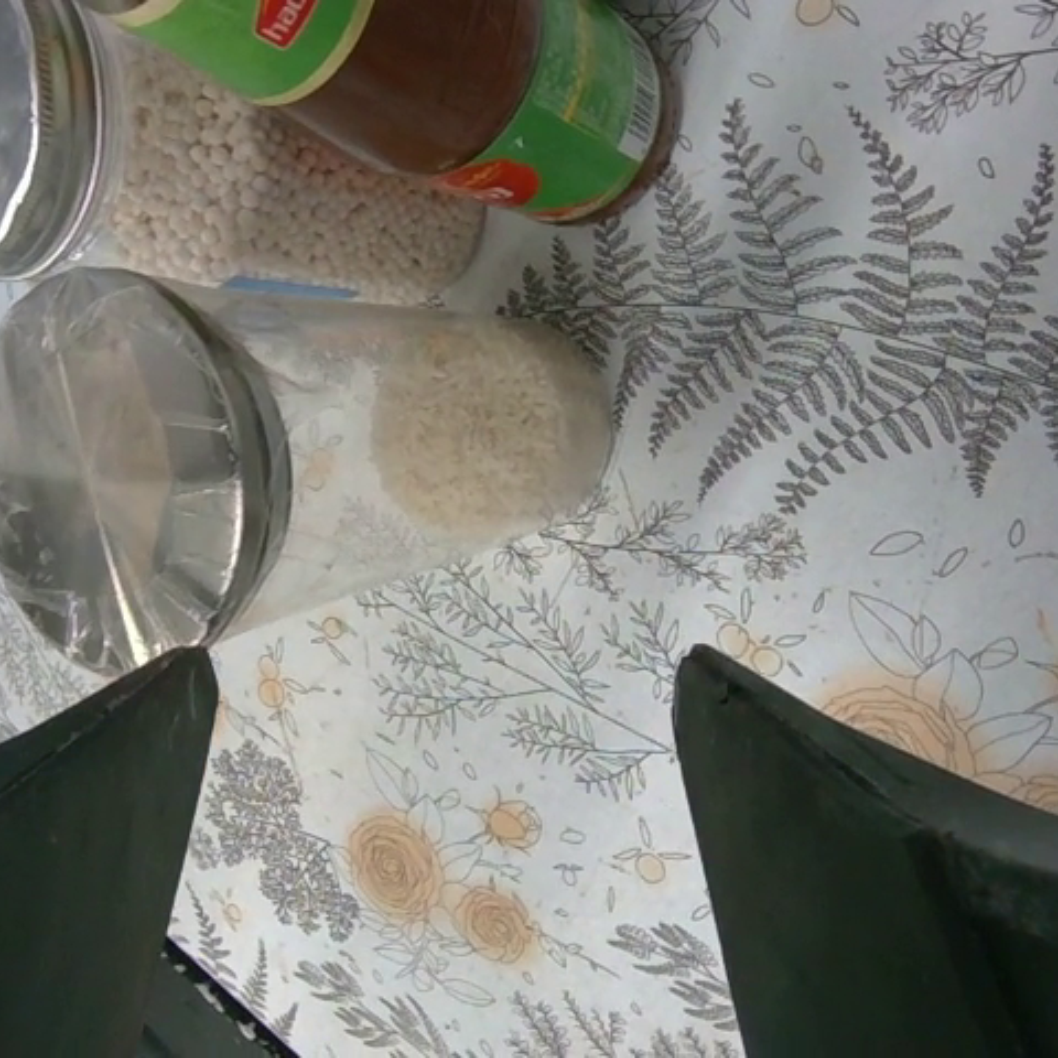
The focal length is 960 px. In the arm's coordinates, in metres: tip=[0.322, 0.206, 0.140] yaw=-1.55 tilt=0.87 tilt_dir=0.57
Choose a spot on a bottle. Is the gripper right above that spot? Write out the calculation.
Bottle: pixel (497, 98)
Where the gripper would land: (705, 538)
Offset right in the picture ≈ -0.016 m
Offset up in the picture ≈ 0.096 m
Picture right, in the arm's axes = (cos(yaw), sin(yaw)) = (cos(-1.55), sin(-1.55)) = (0.021, -1.000)
Picture up, in the arm's axes = (-sin(yaw), cos(yaw)) = (1.000, 0.021)
Move = offset right × picture right + offset up × picture up = -0.016 × (0.021, -1.000) + 0.096 × (1.000, 0.021) = (0.096, 0.018) m
Target = tip + move = (0.322, 0.206) + (0.096, 0.018) = (0.418, 0.224) m
Distance to move = √(0.096² + 0.018²) = 0.098 m
Lined up (within 0.02 m)? 0.098 ≥ 0.02, so no
